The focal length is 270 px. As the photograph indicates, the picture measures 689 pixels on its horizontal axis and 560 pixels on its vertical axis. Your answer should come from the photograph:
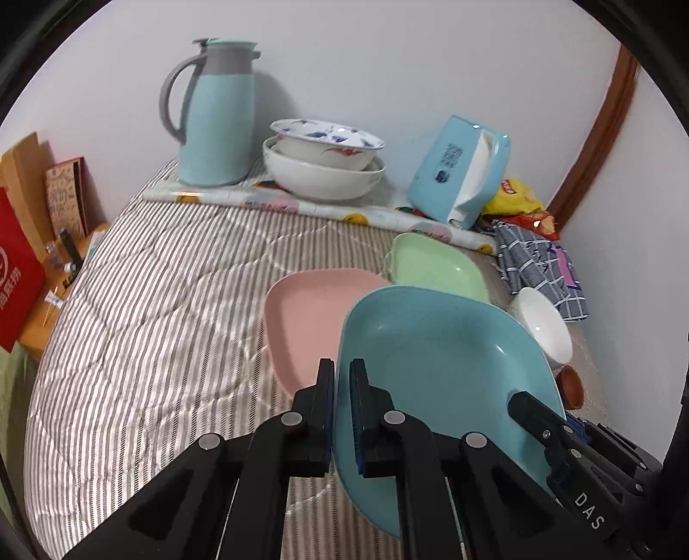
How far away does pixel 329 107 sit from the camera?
15.46 inches

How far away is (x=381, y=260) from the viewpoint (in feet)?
1.127

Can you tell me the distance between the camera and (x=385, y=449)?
0.226 feet

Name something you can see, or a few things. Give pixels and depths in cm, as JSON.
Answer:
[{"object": "large teal plate", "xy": [439, 379], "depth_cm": 14.8}, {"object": "green plate", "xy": [435, 267], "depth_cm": 36.0}, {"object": "pink plate", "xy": [310, 310], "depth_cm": 25.8}, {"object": "teal jug", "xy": [215, 116], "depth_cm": 27.3}]

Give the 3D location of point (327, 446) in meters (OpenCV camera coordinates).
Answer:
(-0.004, 0.044, 0.071)

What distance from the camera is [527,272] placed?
354 millimetres

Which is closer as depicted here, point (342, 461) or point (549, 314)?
point (342, 461)

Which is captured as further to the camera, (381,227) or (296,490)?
(381,227)

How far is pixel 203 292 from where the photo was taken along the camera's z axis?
24.6 centimetres

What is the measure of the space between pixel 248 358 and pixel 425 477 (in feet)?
0.641

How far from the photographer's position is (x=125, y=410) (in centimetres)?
15.3

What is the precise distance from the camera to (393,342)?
0.513ft

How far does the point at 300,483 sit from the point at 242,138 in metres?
0.433

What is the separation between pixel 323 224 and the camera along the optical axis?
0.360 metres

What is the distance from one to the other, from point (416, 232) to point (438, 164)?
0.442 ft

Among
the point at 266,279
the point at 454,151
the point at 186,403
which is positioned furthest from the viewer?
the point at 454,151

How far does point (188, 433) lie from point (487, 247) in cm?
49.7

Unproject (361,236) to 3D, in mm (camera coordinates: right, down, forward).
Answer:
(31, -88, 363)
